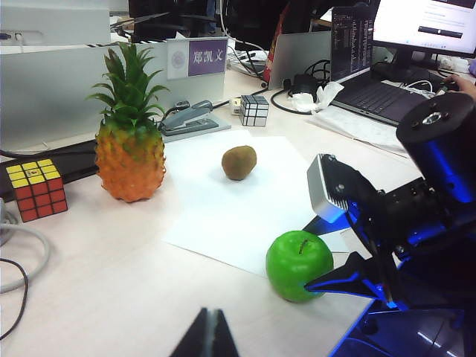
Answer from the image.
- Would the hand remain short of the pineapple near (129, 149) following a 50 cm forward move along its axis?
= no
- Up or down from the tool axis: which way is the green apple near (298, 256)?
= down
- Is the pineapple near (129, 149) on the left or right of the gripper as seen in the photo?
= left
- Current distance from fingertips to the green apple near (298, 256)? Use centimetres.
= 29.7
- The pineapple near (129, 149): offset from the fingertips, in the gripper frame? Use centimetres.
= left 15.3, down 11.1, forward 36.5
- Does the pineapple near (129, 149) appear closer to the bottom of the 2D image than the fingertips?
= no
